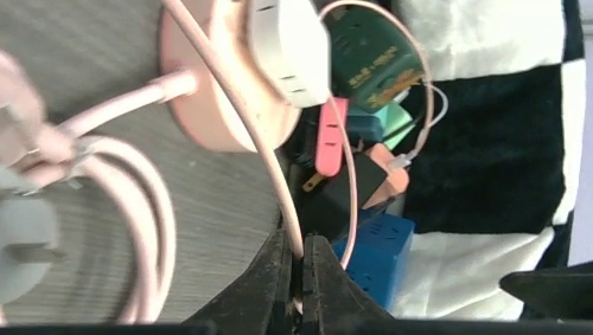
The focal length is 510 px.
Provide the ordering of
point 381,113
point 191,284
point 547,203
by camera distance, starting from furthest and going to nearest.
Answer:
point 547,203 → point 381,113 → point 191,284

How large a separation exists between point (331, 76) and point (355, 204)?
0.310 feet

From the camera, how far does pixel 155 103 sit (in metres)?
0.24

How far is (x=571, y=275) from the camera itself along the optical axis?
0.32 metres

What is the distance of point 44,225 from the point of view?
5.24 inches

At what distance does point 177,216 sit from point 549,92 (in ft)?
1.14

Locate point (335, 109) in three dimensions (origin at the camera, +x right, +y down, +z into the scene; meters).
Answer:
(0.027, -0.040, 0.358)

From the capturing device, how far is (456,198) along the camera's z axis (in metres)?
0.47

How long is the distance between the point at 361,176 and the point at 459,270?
15.6cm

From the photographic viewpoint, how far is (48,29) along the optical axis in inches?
7.21

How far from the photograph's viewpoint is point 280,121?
28.5 centimetres

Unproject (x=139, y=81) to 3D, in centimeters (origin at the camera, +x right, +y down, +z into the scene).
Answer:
(-6.8, -3.8, 22.6)

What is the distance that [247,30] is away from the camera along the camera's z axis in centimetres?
24.6

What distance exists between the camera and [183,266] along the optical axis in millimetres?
261

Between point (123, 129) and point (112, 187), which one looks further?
point (123, 129)

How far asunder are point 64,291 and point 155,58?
0.11m

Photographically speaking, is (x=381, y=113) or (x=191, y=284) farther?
(x=381, y=113)

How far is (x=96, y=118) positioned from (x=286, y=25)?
96mm

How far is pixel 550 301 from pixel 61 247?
0.986 ft

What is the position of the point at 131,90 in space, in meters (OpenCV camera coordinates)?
(-0.071, -0.033, 0.221)

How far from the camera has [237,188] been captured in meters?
0.30

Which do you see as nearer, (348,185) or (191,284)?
(191,284)

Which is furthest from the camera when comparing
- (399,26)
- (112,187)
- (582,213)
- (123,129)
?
(582,213)
